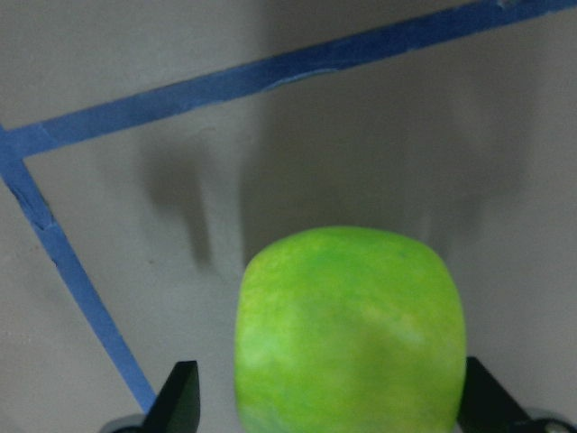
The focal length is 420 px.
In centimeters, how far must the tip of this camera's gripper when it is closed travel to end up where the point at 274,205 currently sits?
6.5

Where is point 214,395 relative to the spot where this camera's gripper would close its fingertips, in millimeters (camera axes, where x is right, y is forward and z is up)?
(-50, 46, -30)

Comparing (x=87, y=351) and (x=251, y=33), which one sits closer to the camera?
(x=251, y=33)

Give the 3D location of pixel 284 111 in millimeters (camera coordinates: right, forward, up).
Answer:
(-2, 147, 38)

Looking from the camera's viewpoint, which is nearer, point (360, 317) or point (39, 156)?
point (360, 317)

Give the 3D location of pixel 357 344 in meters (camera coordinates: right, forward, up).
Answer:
(0.018, 0.113, -0.034)

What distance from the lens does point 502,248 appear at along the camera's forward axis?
183 mm

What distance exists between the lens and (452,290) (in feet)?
0.451

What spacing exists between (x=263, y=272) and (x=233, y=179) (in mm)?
42

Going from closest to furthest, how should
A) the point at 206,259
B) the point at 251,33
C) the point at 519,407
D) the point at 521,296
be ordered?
the point at 519,407 < the point at 251,33 < the point at 206,259 < the point at 521,296

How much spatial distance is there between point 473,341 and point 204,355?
0.131 meters

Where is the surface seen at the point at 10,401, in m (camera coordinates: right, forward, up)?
(-0.132, 0.195, -0.086)

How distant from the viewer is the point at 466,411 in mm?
133

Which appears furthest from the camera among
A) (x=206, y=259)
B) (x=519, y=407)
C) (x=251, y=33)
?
(x=206, y=259)

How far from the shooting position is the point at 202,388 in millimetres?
203

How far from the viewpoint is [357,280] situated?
0.384ft

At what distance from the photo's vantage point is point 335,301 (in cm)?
11.5

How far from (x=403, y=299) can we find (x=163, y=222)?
0.095m

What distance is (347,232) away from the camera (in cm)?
14.3

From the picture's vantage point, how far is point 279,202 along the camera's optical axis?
6.39 inches

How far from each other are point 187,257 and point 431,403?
0.103 meters

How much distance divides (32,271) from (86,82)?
8.0cm

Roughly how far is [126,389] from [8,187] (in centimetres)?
10.7

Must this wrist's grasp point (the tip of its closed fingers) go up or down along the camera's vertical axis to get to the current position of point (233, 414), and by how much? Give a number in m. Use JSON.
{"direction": "down", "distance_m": 0.043}

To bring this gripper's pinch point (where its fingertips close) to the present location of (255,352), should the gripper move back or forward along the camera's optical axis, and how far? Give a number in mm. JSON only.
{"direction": "back", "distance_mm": 40}

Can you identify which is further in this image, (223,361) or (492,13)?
(223,361)

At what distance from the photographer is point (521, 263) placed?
7.37 inches
